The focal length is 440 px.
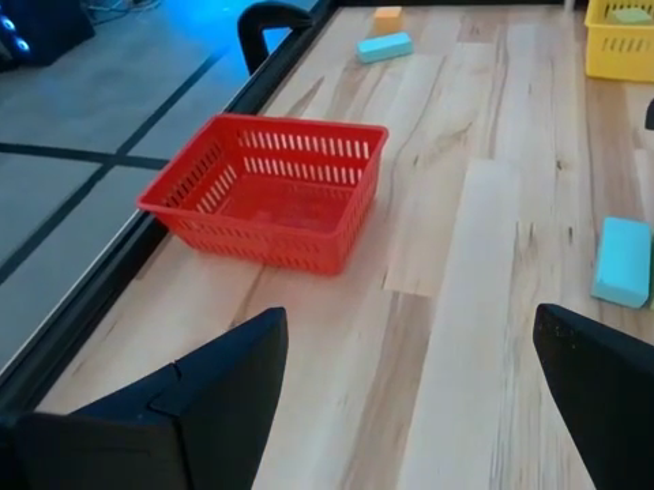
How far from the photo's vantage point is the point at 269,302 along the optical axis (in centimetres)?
30.8

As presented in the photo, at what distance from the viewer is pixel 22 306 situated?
1.561 m

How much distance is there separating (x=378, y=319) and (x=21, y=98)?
3083 millimetres

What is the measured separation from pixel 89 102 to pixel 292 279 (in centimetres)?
262.0

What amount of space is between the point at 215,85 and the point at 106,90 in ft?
2.136

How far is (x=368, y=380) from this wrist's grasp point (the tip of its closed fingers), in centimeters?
15.9

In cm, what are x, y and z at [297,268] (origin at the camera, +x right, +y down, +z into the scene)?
(-2.0, 1.7, 31.9)

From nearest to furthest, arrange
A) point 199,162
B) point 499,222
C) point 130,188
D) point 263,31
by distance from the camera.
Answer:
point 499,222 < point 199,162 < point 263,31 < point 130,188

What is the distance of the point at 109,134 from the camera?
222.9 centimetres

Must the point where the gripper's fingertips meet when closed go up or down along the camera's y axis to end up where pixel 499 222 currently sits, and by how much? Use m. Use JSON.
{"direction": "up", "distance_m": 0.037}

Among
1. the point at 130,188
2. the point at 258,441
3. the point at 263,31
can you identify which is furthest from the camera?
the point at 130,188

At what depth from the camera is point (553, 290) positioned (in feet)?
0.887

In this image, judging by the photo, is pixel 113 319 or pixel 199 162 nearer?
pixel 113 319

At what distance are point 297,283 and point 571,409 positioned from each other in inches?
9.43

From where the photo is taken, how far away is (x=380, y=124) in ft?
1.402

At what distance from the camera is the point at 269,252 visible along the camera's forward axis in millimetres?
311

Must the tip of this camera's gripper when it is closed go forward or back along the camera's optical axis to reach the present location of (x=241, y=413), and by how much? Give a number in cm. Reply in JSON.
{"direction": "back", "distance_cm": 2.7}

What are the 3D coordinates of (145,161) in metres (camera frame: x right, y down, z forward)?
(-0.793, -0.368, 2.021)

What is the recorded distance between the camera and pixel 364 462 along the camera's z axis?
227 millimetres

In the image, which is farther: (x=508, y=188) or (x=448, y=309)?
(x=508, y=188)

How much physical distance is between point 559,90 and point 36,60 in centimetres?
335.4

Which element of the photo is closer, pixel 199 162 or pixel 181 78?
pixel 199 162

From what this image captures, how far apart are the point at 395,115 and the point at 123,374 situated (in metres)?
0.322

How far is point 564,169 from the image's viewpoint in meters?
0.341

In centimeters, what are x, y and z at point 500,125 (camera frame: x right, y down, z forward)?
(16.0, -11.0, 39.3)

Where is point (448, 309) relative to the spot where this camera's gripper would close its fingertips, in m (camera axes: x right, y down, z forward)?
(0.058, 0.021, 0.169)

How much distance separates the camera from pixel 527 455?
0.695 feet
